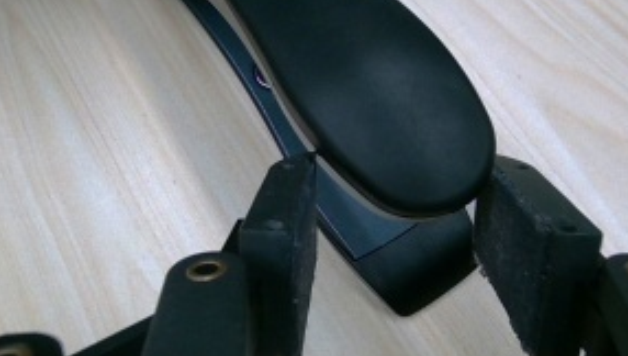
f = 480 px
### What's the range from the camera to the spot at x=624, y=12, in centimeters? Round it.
20 centimeters.

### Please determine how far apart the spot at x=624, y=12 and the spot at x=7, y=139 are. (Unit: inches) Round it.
My estimate is 11 inches.

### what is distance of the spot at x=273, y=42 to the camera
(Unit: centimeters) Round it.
Around 10 centimeters.

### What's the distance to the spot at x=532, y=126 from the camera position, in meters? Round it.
I'd say 0.19 meters.

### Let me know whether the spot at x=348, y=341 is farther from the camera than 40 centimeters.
No

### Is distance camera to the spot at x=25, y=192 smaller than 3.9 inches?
No

